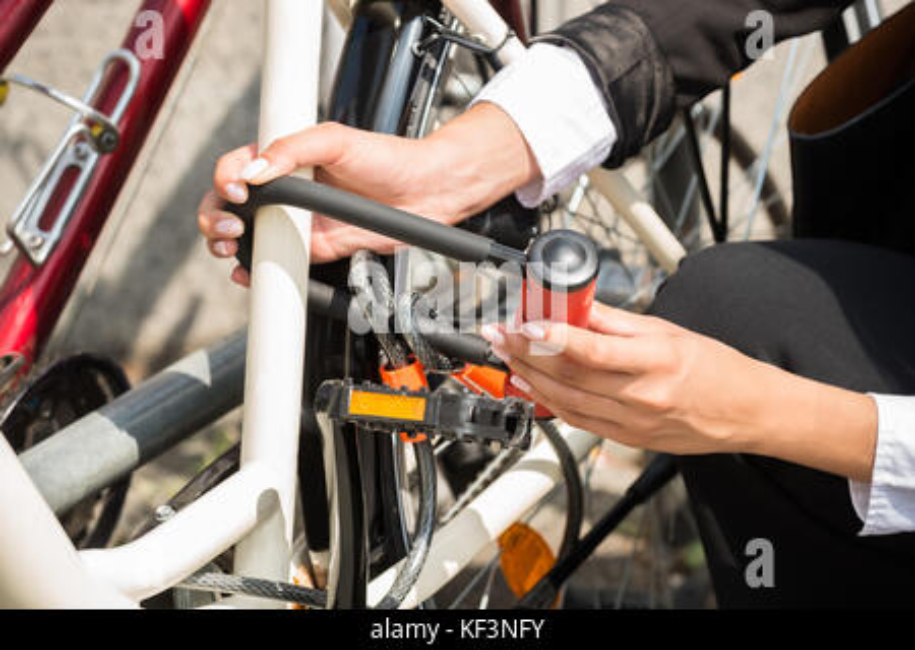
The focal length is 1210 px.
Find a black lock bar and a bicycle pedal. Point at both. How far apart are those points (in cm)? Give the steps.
Black lock bar: at (381, 220), depth ≈ 64.8 cm
Bicycle pedal: at (428, 413), depth ≈ 65.1 cm
Difference in the image plane ≈ 10.7 cm
Depth difference = 65.1 - 64.8 = 0.3 cm
Distance = √(difference in the image plane² + depth difference²) = √(10.7² + 0.3²) = 10.7 cm
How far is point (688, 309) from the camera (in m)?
0.813
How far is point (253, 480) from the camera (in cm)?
68.5
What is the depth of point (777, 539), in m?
0.801
